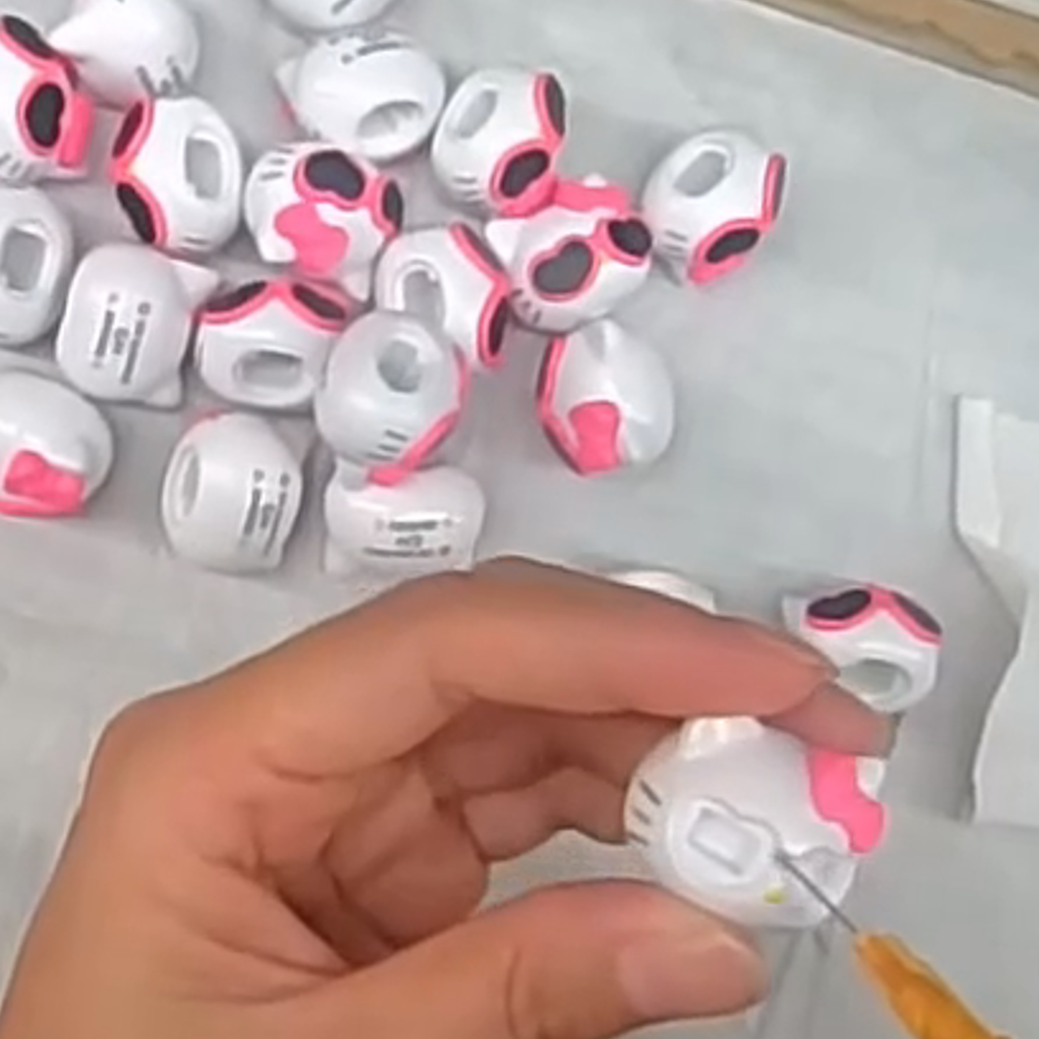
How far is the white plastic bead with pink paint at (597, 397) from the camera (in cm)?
28.1
